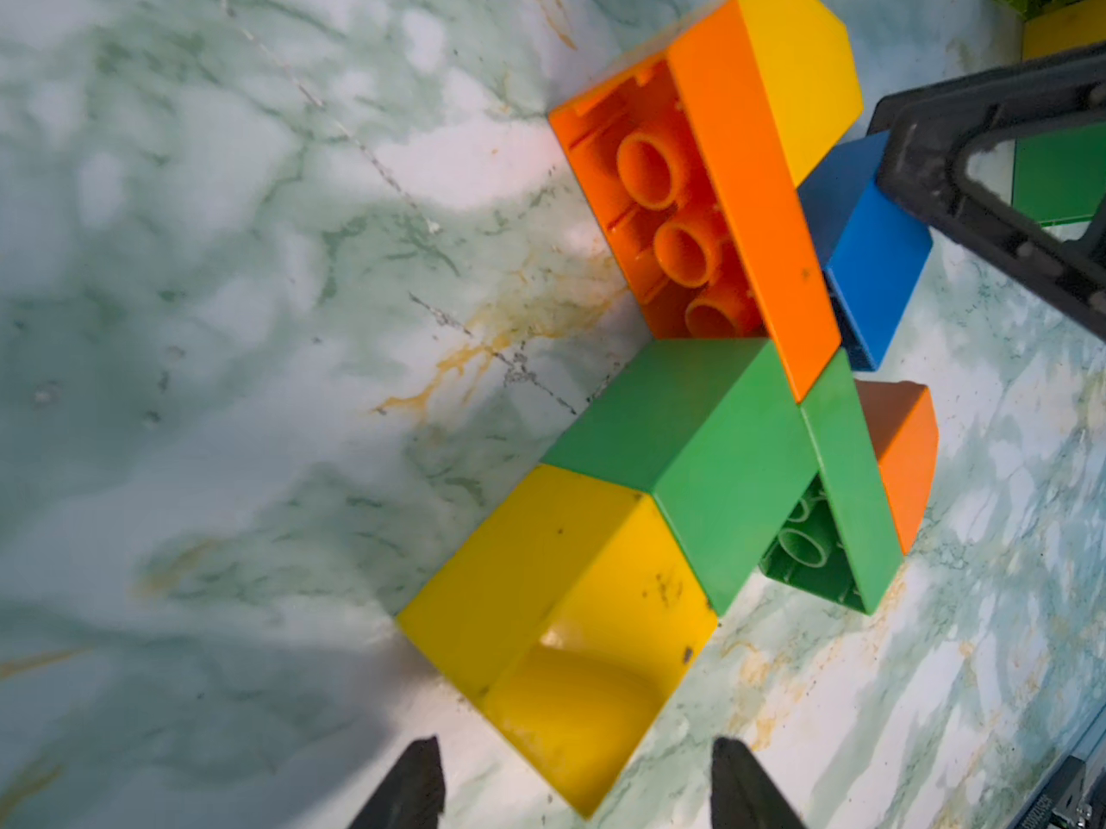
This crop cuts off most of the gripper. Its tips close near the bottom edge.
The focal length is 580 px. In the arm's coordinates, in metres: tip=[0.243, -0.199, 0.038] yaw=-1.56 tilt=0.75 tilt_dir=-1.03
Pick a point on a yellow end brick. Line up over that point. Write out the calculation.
Yellow end brick: at (562, 603)
Going straight down, the gripper lands at: (564, 772)
Offset right in the image: about -0.003 m
Offset up in the image: about 0.029 m
Image right, in the arm's axes = (cos(yaw), sin(yaw)) = (cos(-1.56), sin(-1.56)) = (0.011, -1.000)
Image up, in the arm's axes = (-sin(yaw), cos(yaw)) = (1.000, 0.011)
Move = offset right * image right + offset up * image up = -0.003 * (0.011, -1.000) + 0.029 * (1.000, 0.011) = (0.029, 0.003) m
Goal = tip + move = (0.243, -0.199) + (0.029, 0.003) = (0.272, -0.196) m
Length of the move = sqrt(0.029^2 + 0.003^2) = 0.029 m
Lined up to begin with (within 0.02 m)? 0.029 >= 0.02, so no
